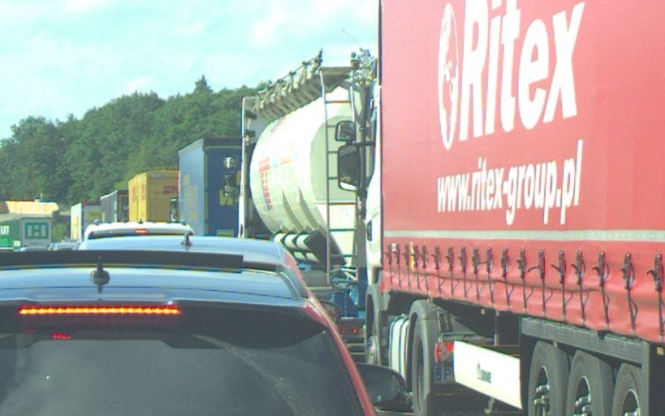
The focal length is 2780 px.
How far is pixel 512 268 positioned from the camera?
17316mm

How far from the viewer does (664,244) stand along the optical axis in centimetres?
1288

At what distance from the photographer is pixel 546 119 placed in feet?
52.6

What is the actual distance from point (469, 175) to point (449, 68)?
1344 mm

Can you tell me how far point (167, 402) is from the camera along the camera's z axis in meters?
6.44

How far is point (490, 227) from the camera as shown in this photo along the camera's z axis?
61.5 ft

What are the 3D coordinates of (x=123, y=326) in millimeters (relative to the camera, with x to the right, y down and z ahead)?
(-521, 292, 6915)

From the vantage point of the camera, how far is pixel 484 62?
63.1ft

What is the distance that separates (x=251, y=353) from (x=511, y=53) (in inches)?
454

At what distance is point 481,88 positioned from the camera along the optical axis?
1880cm

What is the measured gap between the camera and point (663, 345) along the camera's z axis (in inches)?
508

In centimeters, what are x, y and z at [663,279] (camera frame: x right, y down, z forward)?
(149, 32, 1268)

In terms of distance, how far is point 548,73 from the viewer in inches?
627

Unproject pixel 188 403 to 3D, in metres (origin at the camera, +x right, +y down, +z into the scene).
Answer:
(-0.34, 0.45, 6.47)
